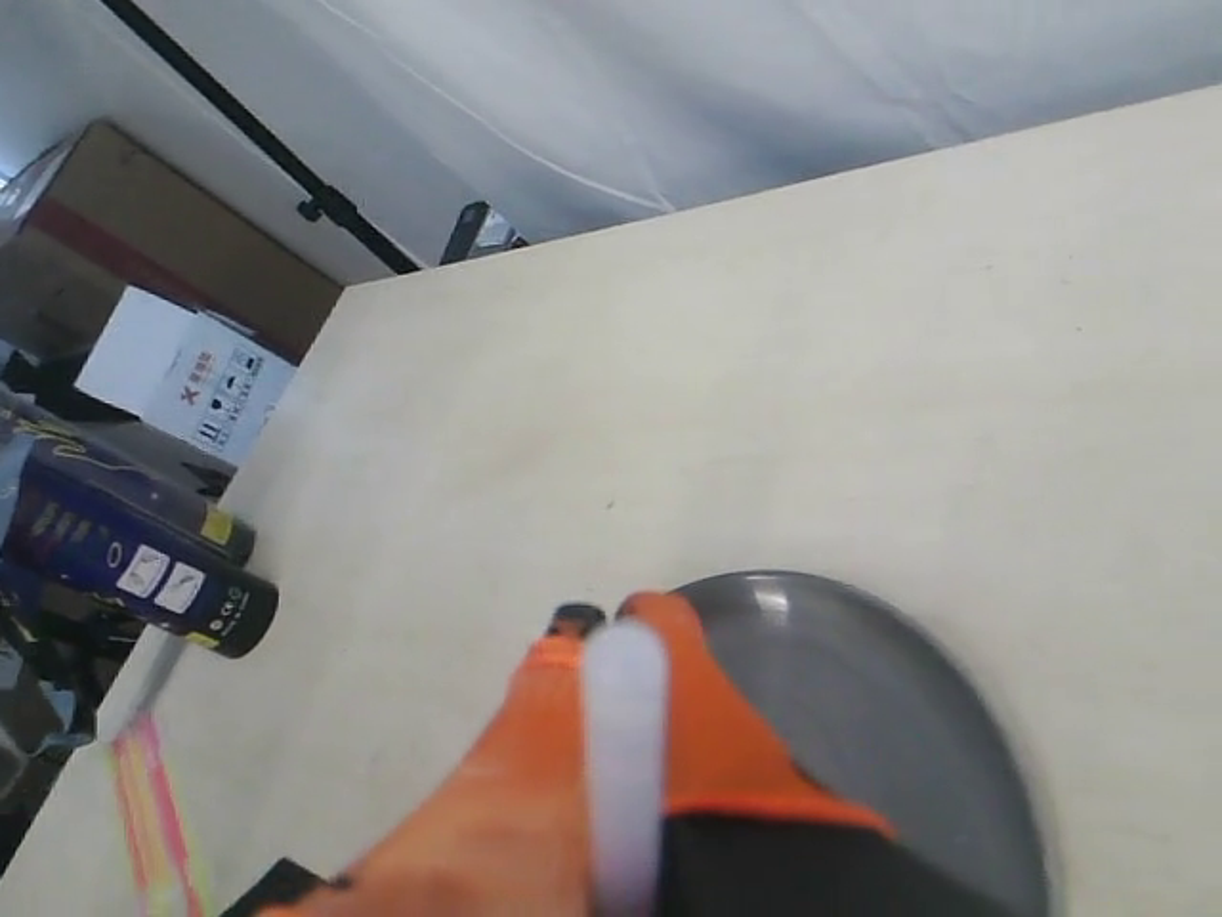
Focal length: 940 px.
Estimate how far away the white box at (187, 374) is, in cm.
154.2
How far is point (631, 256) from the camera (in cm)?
68.6
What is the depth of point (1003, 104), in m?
0.56
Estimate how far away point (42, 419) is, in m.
0.68
